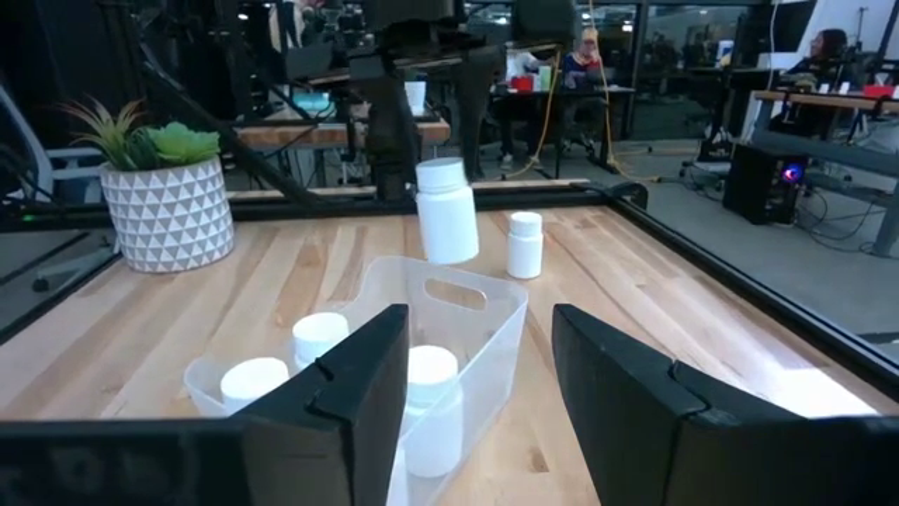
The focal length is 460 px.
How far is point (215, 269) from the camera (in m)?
0.562
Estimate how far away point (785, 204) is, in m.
2.901
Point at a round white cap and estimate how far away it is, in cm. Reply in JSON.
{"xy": [441, 170], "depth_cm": 30.4}
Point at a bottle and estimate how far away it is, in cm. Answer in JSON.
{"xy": [444, 198], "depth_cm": 31.0}
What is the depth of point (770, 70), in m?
3.358
